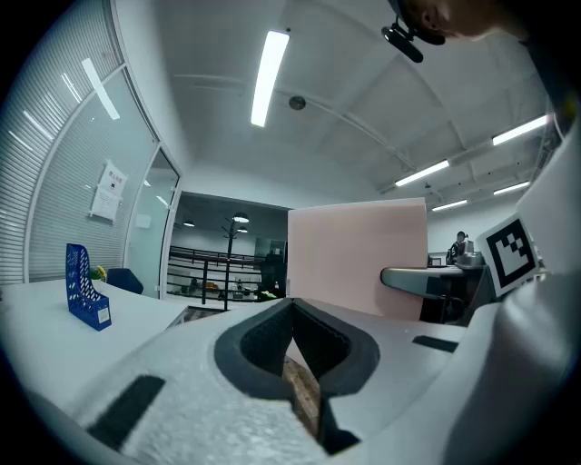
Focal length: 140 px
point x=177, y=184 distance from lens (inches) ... 78
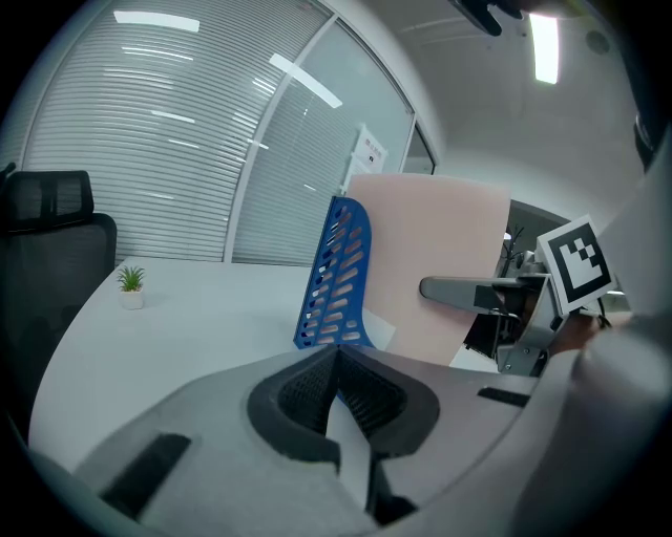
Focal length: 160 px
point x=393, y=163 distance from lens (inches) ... 44
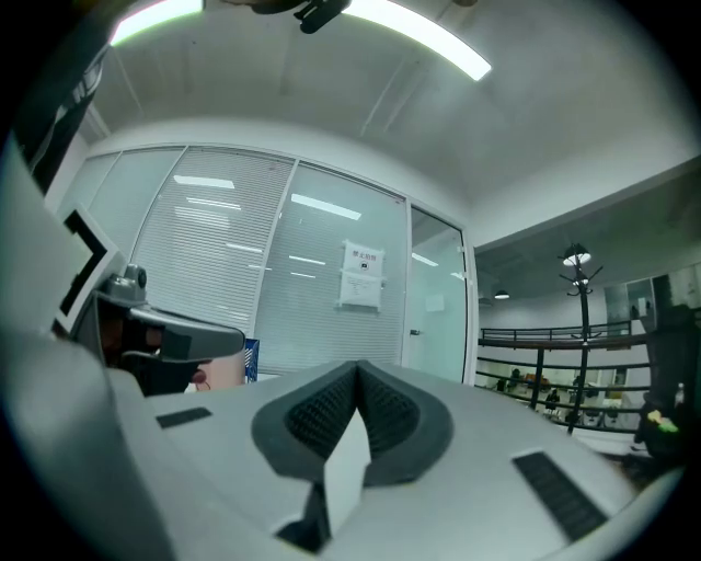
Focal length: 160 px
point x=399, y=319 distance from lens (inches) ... 51
